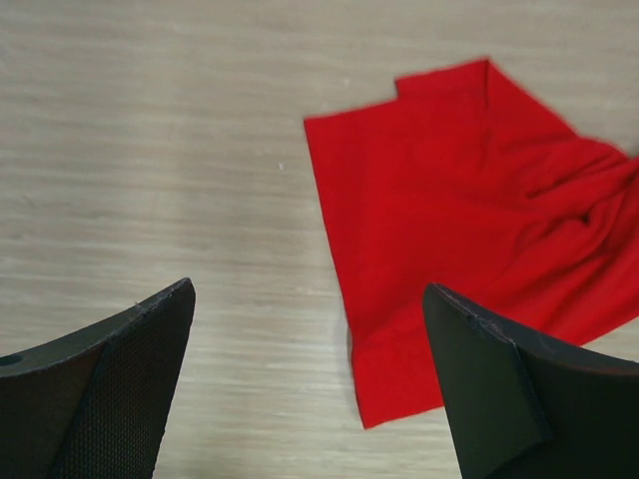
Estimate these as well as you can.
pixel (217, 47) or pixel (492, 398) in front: pixel (492, 398)
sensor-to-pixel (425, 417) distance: 35.5cm
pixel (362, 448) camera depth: 35.3cm
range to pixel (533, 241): 35.2cm
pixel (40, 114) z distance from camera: 34.7cm
